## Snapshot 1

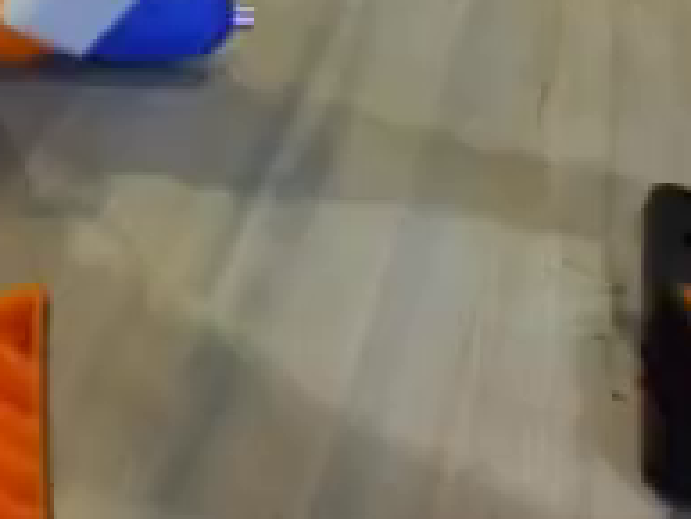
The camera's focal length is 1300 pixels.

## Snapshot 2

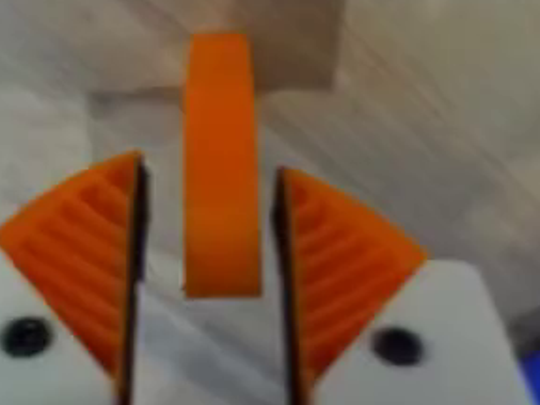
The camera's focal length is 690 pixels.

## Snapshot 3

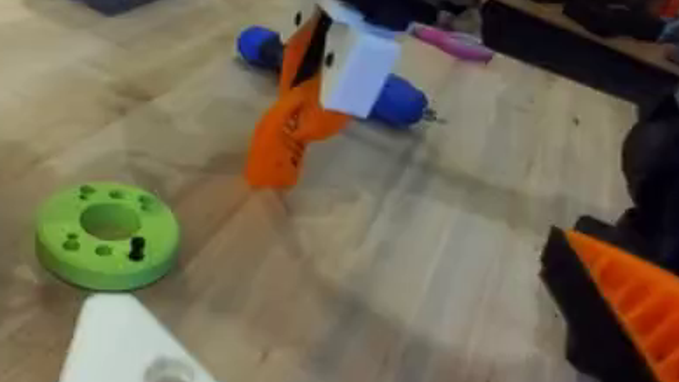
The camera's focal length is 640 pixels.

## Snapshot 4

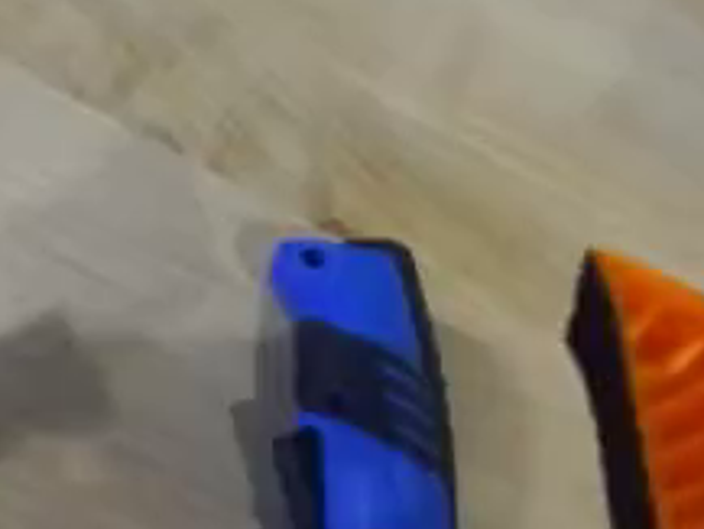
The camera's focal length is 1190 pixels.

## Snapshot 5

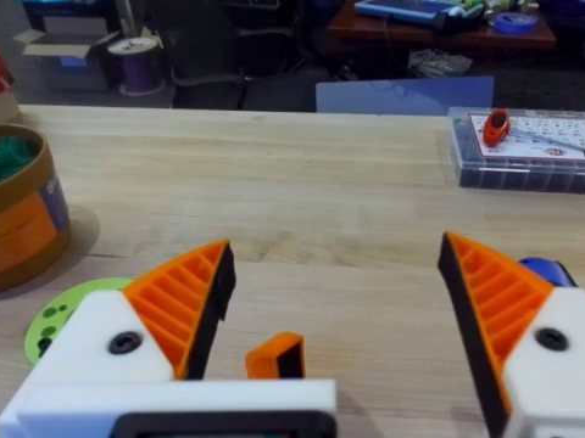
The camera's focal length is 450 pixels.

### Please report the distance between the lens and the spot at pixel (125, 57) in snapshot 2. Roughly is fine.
Around 0.23 m.

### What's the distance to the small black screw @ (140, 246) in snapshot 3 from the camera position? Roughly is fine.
Around 0.37 m.

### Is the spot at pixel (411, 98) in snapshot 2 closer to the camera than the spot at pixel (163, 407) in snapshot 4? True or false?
True.

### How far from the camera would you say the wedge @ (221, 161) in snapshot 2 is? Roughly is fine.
Around 0.19 m.

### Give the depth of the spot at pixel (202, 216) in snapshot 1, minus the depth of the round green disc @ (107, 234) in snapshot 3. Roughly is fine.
0.11 m.

